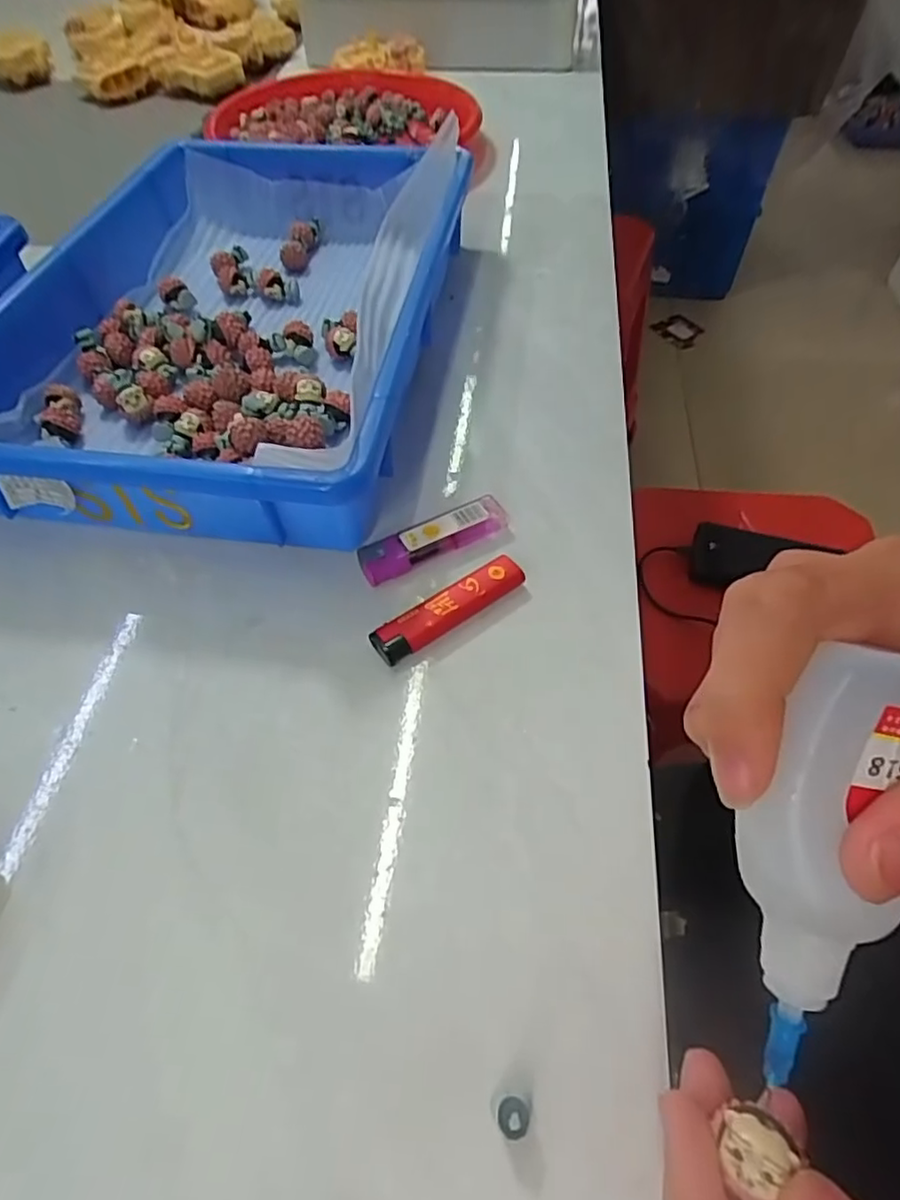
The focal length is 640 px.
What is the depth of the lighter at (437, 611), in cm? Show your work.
Edges: (377, 652), (520, 567)
Actual size ≈ 7.9 cm
Size in the image = √((520 − 377)² + (652 − 567)²) = 166 px
Distance = focal length × actual size ÷ size in the image = 640 × 7.9 ÷ 166 = 30.5 cm
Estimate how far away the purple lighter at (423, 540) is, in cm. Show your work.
Edges: (362, 571), (503, 510)
Actual size ≈ 7.9 cm
Size in the image = √((503 − 362)² + (571 − 510)²) = 154 px
Distance = focal length × actual size ÷ size in the image = 640 × 7.9 ÷ 154 = 32.8 cm
